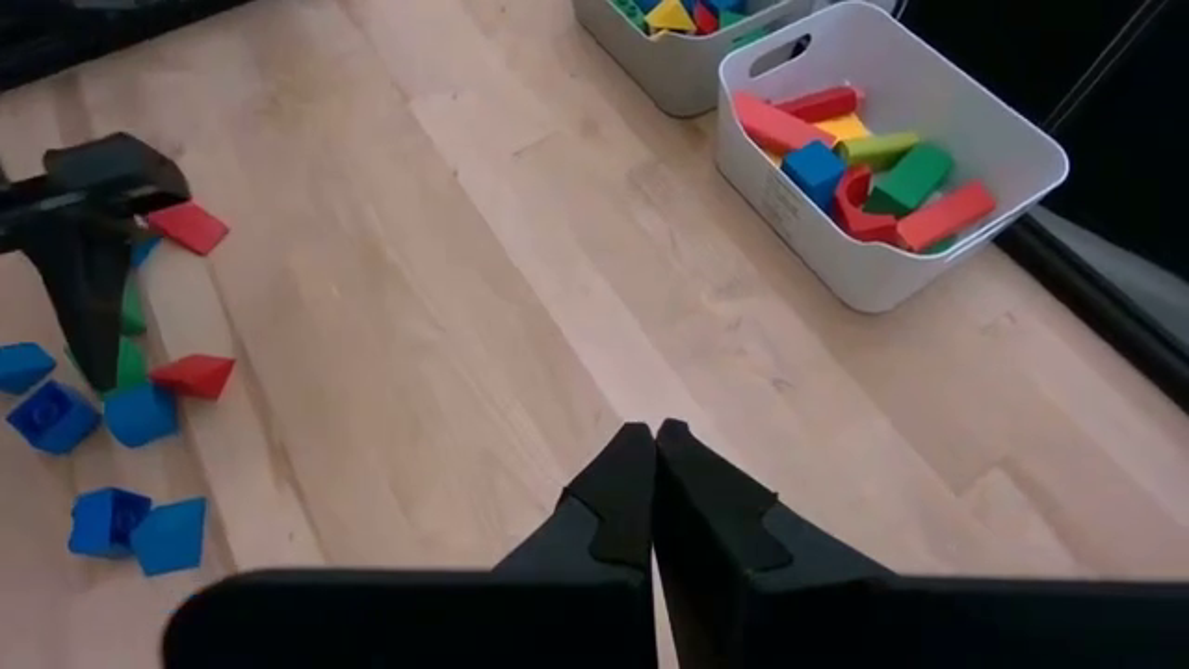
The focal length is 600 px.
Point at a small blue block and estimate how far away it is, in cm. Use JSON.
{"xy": [56, 417], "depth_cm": 36.8}
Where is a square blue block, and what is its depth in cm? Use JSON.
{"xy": [814, 168], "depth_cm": 38.4}
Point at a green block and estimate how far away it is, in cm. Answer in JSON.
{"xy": [905, 186], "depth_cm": 41.3}
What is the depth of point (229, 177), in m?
0.481
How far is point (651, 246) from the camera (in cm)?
43.9
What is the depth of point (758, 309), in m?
0.413
